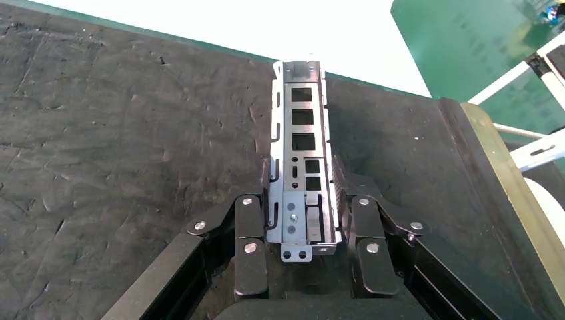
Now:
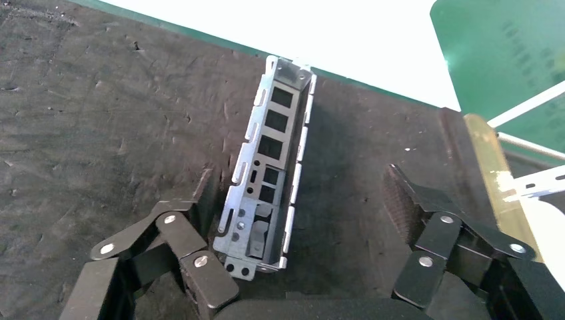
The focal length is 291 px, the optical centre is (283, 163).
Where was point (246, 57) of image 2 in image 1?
[261, 64]
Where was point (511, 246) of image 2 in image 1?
on the gripper
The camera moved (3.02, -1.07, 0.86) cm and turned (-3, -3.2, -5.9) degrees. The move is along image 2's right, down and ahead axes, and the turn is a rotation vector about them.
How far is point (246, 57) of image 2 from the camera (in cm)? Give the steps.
In image 1: (261, 64)
Lens distortion: small
Without the rotation = (261, 64) rotated by (3, 3.2, 5.9) degrees = (288, 46)
Disparity in x = 288 - 246 = 42 px
Pixels from centre = 288 - 283 = 5 px
Depth = (focal length * move right - pixels from centre * move ahead) / disparity = (291 * 3.02 - 5 * 0.86) / 42 = (878.82 - 4.3) / 42 = 874.52 / 42 = 20.8 cm
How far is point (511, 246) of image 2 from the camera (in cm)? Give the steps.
In image 1: it moves with the camera, so can't triangulate
Estimated depth ~ 9.4 cm
